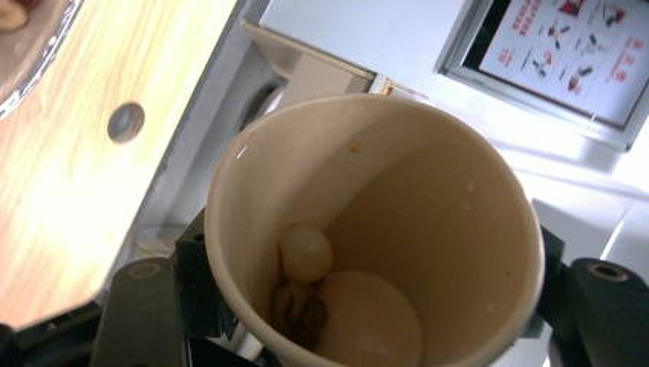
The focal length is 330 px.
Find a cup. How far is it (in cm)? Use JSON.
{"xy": [363, 165], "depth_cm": 11.5}
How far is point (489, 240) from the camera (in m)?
0.083
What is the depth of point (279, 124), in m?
0.090
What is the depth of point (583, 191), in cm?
157.4
